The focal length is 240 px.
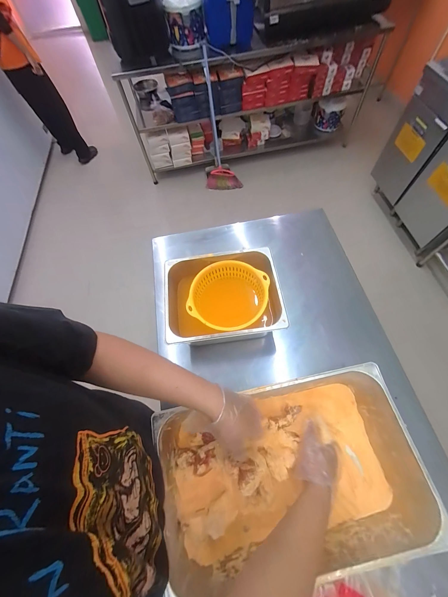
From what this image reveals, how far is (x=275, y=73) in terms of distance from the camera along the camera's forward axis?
5.725ft

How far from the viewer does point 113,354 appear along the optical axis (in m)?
0.41

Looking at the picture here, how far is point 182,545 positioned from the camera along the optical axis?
48.2cm

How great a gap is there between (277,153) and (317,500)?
2.61m

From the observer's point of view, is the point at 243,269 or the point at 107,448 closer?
the point at 107,448

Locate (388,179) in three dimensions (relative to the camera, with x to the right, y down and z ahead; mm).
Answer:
(1289, -934, 1879)

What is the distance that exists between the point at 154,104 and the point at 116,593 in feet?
8.69

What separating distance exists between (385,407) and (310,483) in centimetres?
24.2

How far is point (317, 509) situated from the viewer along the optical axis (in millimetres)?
408

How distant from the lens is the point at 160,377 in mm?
415

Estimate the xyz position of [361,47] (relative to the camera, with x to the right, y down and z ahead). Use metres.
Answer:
(1.036, -1.895, 1.809)

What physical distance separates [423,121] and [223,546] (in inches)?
89.50

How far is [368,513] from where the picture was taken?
53.8cm

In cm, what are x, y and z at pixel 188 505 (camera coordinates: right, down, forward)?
(-8.0, 47.1, 54.5)

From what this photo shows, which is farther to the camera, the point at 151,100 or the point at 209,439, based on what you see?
the point at 151,100

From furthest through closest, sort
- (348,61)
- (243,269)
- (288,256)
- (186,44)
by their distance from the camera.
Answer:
1. (348,61)
2. (186,44)
3. (288,256)
4. (243,269)

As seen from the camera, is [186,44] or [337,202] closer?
[186,44]

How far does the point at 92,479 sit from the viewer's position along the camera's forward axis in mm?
255

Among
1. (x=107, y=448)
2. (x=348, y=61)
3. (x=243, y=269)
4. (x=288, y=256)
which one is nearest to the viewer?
(x=107, y=448)

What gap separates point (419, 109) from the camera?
1481mm

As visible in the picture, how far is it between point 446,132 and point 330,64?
3.399 feet

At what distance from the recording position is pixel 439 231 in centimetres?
155.3

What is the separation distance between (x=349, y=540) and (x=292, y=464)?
161mm
